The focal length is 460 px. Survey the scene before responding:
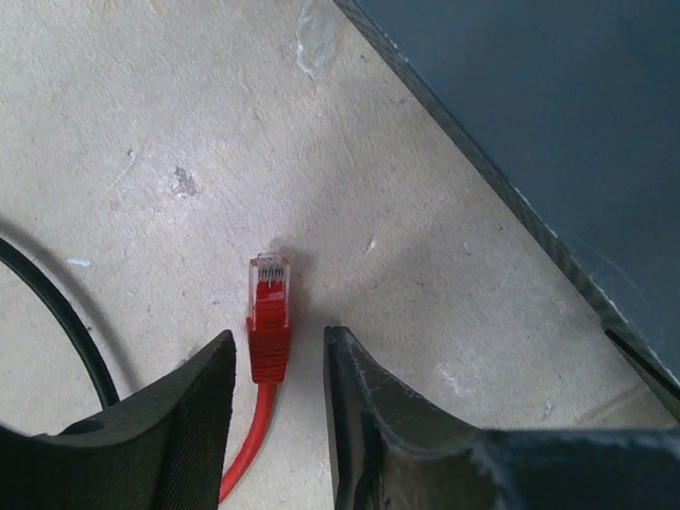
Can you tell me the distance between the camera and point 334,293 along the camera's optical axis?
149 mm

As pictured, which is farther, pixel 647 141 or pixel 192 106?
pixel 192 106

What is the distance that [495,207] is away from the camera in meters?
0.136

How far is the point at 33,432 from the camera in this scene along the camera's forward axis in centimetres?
18.2

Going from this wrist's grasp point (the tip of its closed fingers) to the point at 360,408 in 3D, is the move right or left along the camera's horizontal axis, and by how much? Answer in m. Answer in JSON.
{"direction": "right", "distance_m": 0.021}

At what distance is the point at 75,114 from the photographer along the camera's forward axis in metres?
0.148

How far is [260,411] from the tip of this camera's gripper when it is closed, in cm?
3.5

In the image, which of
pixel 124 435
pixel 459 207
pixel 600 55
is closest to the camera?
pixel 124 435

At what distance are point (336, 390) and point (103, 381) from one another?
0.101m

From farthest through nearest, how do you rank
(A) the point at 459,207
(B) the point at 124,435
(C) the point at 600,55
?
(A) the point at 459,207 > (C) the point at 600,55 > (B) the point at 124,435

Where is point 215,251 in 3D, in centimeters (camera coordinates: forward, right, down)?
(15.1, -4.2, -0.1)

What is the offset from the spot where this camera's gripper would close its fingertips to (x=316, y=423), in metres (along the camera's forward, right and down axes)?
(0.013, 0.009, 0.034)

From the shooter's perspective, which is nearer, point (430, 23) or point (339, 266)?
point (430, 23)

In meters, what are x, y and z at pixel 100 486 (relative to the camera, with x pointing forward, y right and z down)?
(0.047, -0.026, 0.025)

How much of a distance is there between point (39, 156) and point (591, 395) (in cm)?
19.9

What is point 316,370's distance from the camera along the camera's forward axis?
0.156m

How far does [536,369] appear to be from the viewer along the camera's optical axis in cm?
14.5

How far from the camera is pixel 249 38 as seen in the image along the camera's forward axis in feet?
0.443

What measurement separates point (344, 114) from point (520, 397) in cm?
10.4

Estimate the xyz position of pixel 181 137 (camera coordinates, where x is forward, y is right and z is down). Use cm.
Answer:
(14.4, -5.2, -3.8)

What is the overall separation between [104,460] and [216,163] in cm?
11.3

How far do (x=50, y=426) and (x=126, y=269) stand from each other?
0.082 meters

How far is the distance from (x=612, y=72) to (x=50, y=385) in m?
0.206

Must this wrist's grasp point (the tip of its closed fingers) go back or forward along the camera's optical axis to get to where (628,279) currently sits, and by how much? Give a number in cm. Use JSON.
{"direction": "back", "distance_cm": 5.4}

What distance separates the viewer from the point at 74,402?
0.174 m

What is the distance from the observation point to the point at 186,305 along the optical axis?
158 mm

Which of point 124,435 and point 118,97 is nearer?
point 124,435
